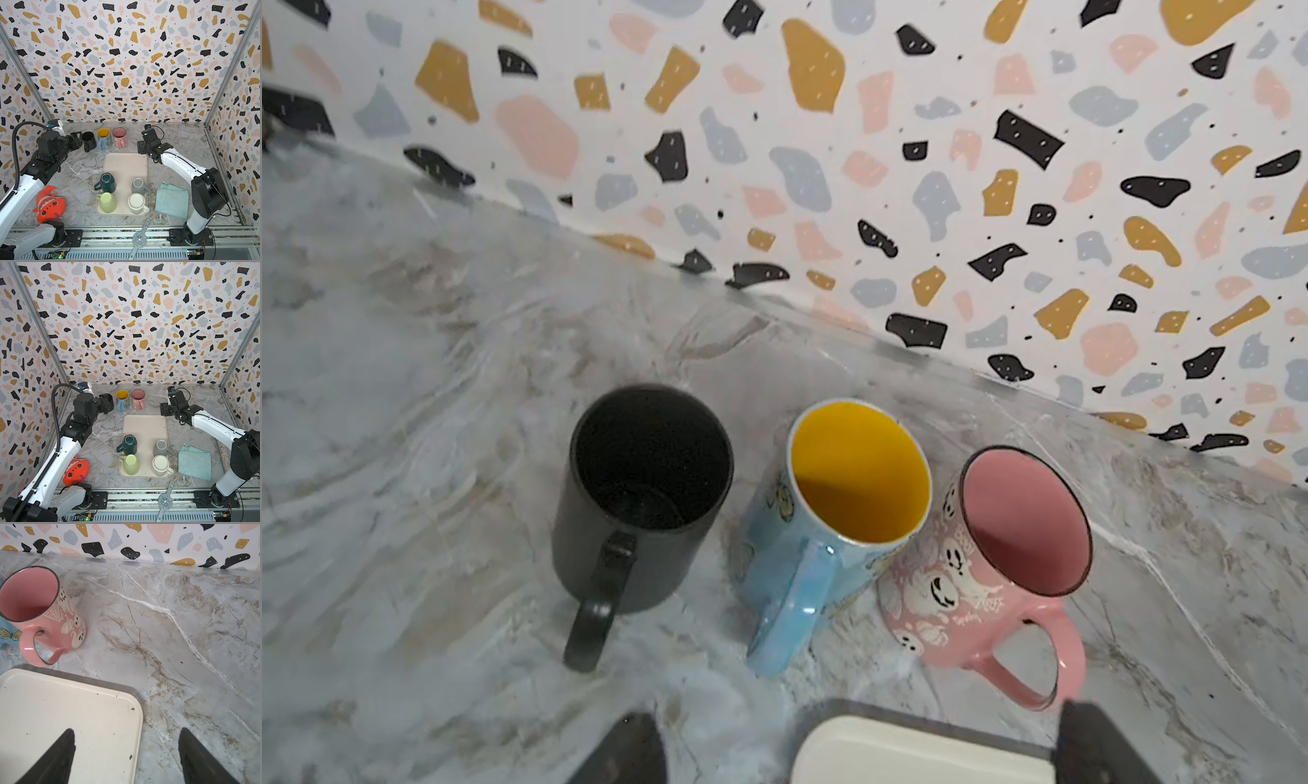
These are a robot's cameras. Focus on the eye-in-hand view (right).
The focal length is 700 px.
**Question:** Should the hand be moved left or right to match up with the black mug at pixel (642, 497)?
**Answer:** left

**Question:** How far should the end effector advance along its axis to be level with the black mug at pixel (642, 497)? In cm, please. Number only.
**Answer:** 28.6

